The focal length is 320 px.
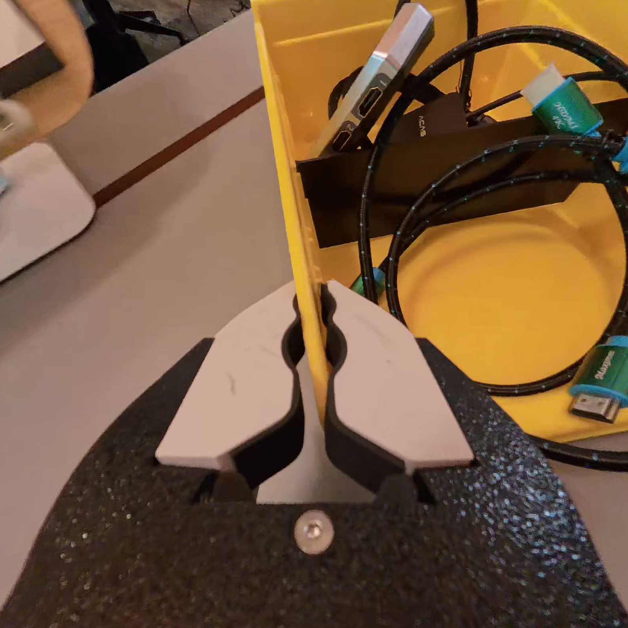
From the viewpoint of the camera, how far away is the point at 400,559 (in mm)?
46

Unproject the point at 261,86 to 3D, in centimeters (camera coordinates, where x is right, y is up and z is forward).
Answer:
(-5.9, 25.2, 35.4)

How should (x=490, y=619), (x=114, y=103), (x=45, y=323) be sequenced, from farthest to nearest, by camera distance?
(x=114, y=103)
(x=45, y=323)
(x=490, y=619)

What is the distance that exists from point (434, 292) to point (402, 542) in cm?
18.3

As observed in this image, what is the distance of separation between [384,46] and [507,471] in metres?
0.176

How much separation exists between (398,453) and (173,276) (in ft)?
0.756

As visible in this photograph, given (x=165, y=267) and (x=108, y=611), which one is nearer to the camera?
(x=108, y=611)

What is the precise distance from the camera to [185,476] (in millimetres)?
61

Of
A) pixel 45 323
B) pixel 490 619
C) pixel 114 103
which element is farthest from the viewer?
pixel 114 103

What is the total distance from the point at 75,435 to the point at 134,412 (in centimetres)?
17.5

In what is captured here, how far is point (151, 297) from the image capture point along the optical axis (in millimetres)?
241

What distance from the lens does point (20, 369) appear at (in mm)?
224

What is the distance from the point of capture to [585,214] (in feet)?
0.692

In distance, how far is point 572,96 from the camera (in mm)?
149

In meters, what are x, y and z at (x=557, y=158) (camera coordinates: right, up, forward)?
(0.143, 0.091, 0.187)

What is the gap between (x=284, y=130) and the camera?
182 mm

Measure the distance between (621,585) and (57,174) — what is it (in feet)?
1.618

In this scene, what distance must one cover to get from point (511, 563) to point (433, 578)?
12 mm

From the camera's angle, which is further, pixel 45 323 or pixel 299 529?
pixel 45 323

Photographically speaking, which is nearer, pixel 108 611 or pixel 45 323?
pixel 108 611

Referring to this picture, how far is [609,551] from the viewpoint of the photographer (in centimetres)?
14.8

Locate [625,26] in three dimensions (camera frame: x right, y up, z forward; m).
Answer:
(0.176, 0.162, 0.178)

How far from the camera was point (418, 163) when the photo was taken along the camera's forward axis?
0.594ft
